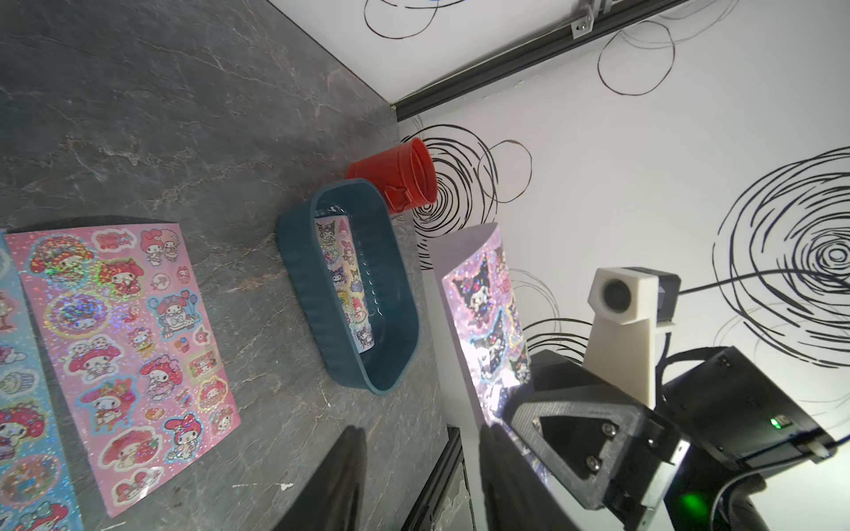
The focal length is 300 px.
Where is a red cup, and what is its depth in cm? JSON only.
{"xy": [399, 170], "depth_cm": 42.2}
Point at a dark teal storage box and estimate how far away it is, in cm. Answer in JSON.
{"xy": [396, 341], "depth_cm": 45.7}
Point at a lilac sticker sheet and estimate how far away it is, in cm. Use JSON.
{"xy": [334, 225], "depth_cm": 38.5}
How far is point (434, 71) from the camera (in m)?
0.622
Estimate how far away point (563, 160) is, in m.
0.595
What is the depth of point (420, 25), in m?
0.501
